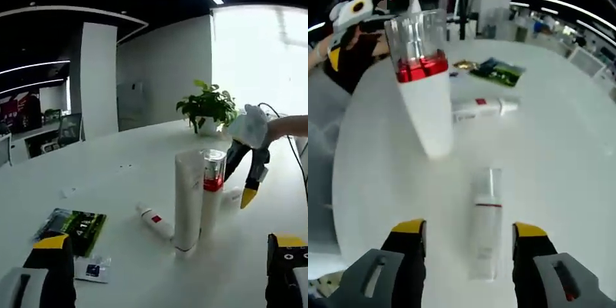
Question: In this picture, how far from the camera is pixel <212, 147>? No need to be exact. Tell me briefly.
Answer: 76 centimeters or so.

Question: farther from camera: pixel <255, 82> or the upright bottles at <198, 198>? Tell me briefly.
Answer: Pixel <255, 82>, by depth.

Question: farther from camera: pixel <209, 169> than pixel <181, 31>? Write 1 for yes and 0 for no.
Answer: 0

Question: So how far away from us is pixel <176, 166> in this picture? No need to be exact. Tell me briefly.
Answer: Approximately 16 centimeters.

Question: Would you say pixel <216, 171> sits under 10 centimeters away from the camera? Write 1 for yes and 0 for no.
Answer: 0

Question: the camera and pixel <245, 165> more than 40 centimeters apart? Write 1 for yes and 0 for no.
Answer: 1

